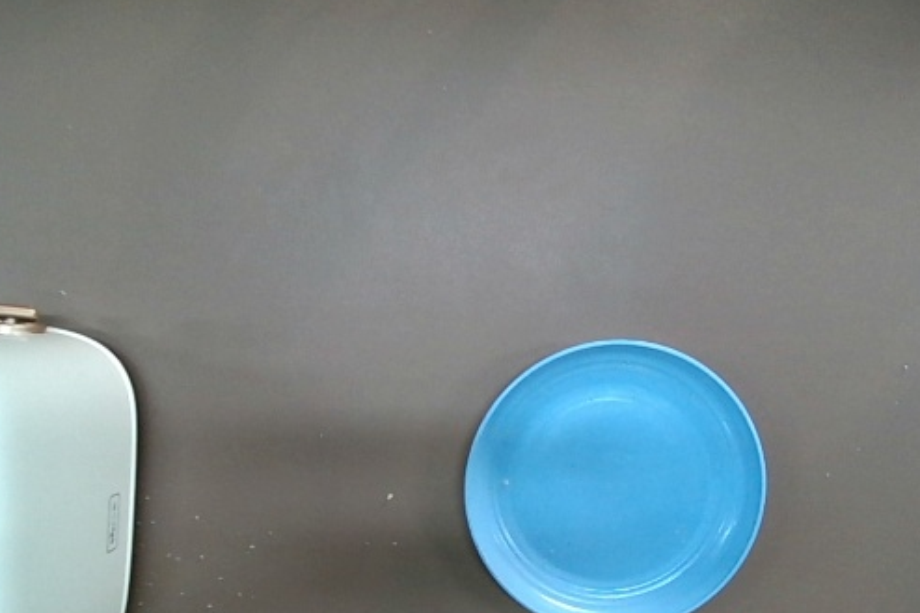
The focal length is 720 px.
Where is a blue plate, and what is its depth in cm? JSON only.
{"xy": [617, 474], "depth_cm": 49.4}
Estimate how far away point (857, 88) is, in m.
0.47
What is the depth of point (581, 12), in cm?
46.0
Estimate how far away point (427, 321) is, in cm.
48.5
